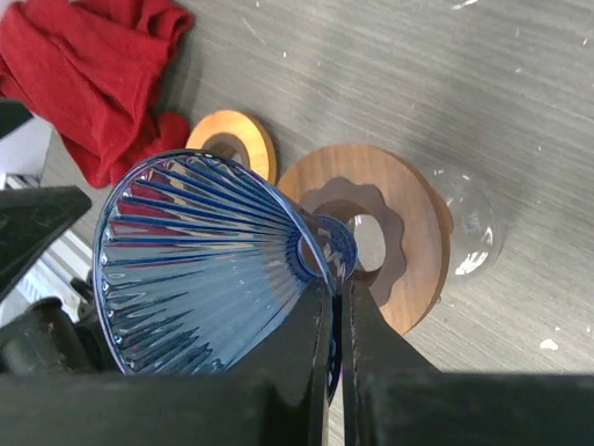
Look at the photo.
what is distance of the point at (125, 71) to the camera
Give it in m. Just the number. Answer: 0.475
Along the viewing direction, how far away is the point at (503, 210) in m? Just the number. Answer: 0.334
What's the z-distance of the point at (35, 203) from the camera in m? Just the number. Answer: 0.238
